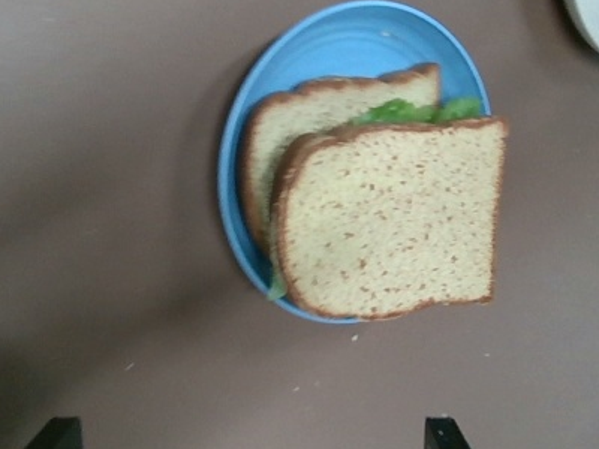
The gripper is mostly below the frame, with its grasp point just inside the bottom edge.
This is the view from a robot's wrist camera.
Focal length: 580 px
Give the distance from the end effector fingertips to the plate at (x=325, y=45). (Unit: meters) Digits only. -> 0.243
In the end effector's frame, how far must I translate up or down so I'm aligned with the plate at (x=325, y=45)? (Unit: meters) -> 0.144 up
